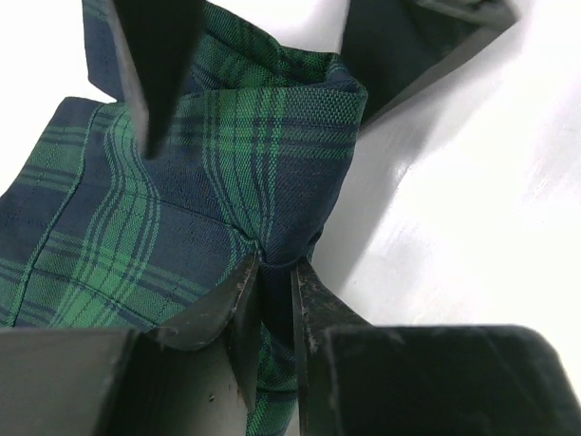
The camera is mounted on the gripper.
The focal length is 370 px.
Determine whether the plaid cloth at column 176, row 206 is located at a distance greater than 9 centimetres from the camera. (yes/no)
yes
What is the depth separation between the spot at column 477, row 289 and the spot at column 7, row 61, the farther of the two?
13.3 centimetres
ok so the spot at column 284, row 402 and the spot at column 41, row 28, which one is further away from the camera in this shot
the spot at column 41, row 28
In terms of depth, which comes first from the camera: the spot at column 503, row 189 or the spot at column 67, row 407?
the spot at column 67, row 407
For this image, determine the depth of the spot at column 221, row 269.
15.4 centimetres
In three-dimensional space, how far apart are the spot at column 477, row 289 and the plaid cloth at column 176, row 206?
13.9 centimetres
